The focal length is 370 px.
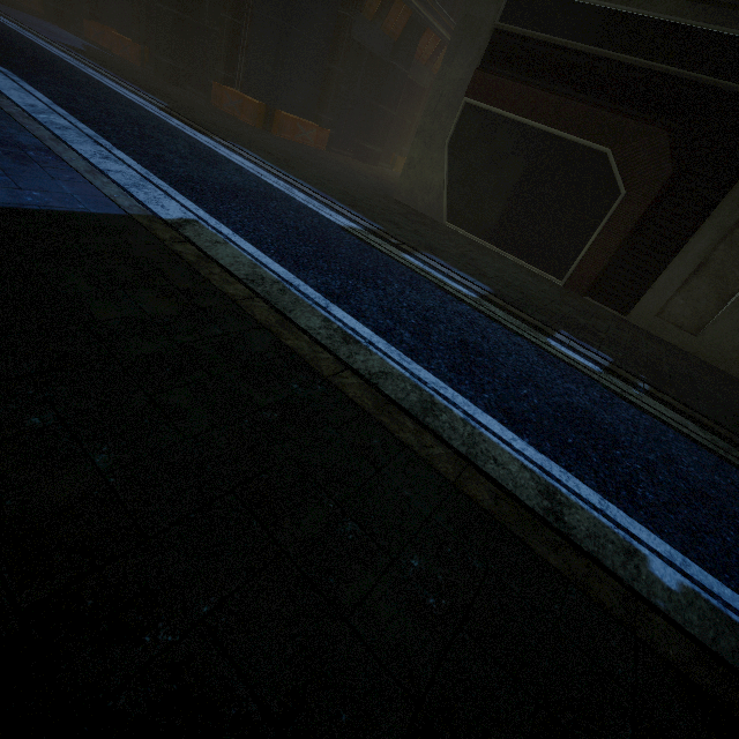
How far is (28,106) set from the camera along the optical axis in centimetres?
626

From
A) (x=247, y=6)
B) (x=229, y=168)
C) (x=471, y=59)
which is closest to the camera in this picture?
(x=229, y=168)

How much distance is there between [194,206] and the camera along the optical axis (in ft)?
17.0

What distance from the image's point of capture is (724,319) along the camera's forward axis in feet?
28.3

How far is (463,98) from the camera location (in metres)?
10.6

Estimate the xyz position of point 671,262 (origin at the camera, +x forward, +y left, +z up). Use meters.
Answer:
(8.96, -7.32, 2.59)

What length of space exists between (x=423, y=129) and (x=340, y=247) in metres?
8.06

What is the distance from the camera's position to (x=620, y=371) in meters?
5.98

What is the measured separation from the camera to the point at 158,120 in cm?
921

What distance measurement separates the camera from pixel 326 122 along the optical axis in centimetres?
1650

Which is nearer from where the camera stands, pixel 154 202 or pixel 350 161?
pixel 154 202

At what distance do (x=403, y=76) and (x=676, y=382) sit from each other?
18461 mm

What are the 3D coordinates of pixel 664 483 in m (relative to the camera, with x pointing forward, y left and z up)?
(3.61, -2.88, -1.11)

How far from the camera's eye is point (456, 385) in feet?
12.2

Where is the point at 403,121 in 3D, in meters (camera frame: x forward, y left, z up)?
(20.86, -1.92, 13.98)

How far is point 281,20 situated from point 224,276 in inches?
601

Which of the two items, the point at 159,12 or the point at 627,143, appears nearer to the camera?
the point at 627,143

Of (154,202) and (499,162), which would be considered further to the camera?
(499,162)

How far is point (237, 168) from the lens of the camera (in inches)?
318

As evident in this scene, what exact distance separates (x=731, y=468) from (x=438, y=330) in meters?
3.91

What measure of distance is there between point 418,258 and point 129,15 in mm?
22775

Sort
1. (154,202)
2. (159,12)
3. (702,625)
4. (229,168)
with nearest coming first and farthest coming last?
(702,625) < (154,202) < (229,168) < (159,12)

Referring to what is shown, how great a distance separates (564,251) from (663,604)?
9.80 metres
